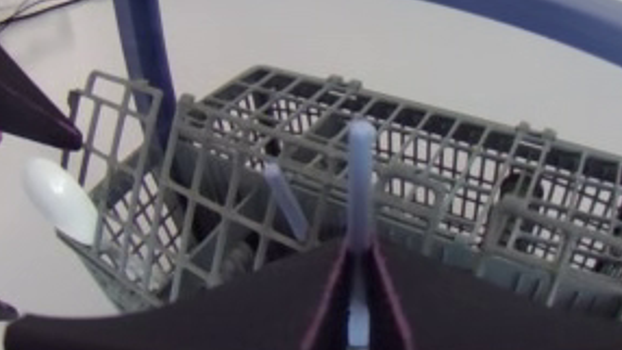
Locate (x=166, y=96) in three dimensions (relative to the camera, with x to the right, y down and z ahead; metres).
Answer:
(-0.063, -0.032, 0.205)

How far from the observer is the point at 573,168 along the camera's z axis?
178 millimetres

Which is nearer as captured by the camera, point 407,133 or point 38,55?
point 407,133

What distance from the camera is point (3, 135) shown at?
47.7 cm

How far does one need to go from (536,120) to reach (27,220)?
446 millimetres

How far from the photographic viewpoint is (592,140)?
366mm

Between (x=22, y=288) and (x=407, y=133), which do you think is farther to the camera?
(x=22, y=288)

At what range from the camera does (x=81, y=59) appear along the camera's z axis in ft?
1.95

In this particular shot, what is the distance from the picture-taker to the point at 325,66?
0.50 m

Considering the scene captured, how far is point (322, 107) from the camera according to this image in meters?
0.22

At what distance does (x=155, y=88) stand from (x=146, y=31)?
0.078 feet

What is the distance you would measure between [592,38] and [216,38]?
21.52 inches

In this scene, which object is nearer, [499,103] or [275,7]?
[499,103]

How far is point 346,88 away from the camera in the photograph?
23.3 cm

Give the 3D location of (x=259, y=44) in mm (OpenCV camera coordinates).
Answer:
(-61, -149, 556)

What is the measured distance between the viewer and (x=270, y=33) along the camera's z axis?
57.9 centimetres

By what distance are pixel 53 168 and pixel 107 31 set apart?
1.906 feet
